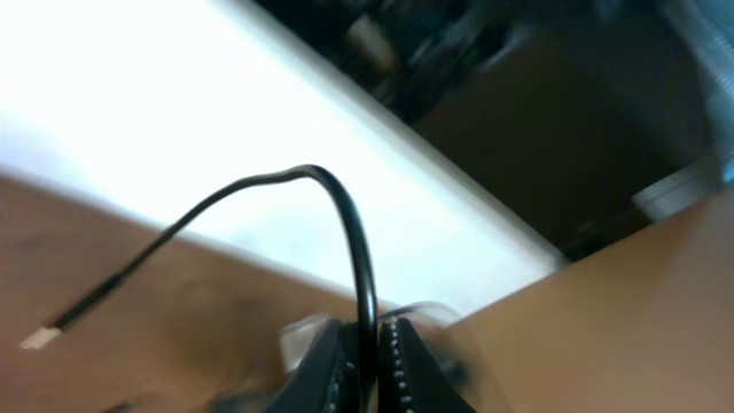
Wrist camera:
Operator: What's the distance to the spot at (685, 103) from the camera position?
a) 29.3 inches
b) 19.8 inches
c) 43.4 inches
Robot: c
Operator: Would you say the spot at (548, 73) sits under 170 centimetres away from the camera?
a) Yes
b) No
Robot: a
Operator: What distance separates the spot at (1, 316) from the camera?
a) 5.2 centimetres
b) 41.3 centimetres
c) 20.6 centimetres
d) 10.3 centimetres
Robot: b
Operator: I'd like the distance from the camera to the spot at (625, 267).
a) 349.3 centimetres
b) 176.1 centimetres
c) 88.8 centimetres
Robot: c
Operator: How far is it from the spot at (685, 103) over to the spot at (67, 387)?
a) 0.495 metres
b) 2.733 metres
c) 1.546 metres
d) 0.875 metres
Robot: c
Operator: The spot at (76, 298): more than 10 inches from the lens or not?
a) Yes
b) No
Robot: a
